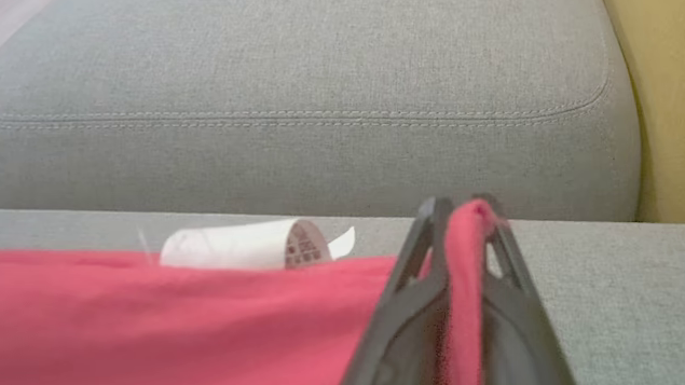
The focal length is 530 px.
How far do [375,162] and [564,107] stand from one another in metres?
0.140

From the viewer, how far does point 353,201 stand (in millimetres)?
391

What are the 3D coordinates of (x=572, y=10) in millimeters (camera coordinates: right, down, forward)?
(194, -156, 420)

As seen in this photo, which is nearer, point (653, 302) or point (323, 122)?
point (653, 302)

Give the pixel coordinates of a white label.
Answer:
(248, 243)

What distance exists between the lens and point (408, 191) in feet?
1.245

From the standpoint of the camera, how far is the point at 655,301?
19.5cm

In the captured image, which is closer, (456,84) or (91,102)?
(456,84)

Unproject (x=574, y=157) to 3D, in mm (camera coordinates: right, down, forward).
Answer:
(165, -24, 357)

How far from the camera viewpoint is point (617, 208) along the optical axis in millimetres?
373

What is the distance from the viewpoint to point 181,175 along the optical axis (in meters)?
0.416

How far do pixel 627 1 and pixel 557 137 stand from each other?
178mm

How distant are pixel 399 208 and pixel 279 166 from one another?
0.296 ft

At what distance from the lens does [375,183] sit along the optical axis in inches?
15.09

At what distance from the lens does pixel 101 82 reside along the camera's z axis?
433 mm

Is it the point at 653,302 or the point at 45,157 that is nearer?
the point at 653,302

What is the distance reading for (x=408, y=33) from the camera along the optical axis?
399 millimetres

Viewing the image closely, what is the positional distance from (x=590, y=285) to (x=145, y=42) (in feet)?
1.253
